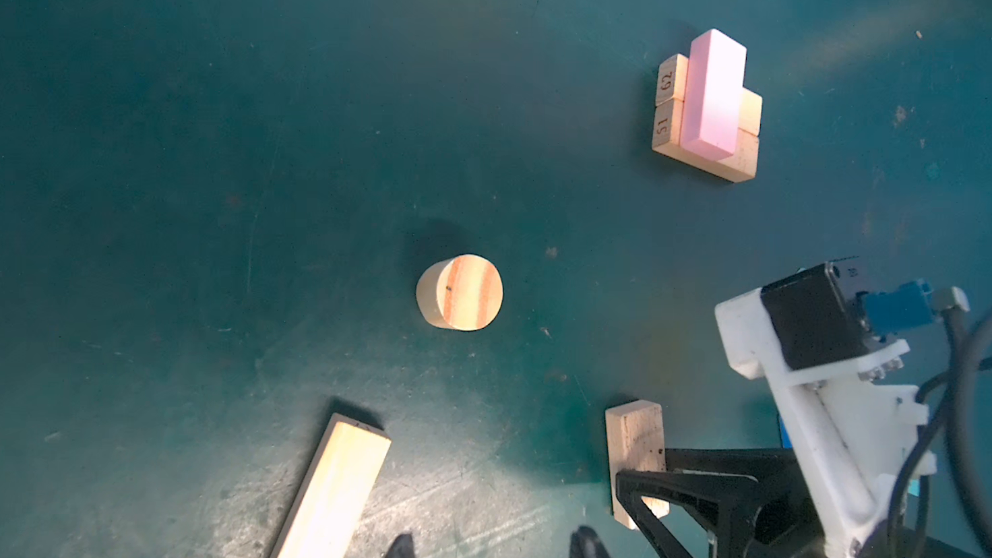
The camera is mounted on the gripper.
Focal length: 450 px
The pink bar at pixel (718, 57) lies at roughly 25 cm from the camera.
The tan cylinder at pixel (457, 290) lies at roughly 19 cm from the camera.
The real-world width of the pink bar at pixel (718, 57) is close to 3 cm.
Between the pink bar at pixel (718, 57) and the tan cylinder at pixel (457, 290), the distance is 20 cm.
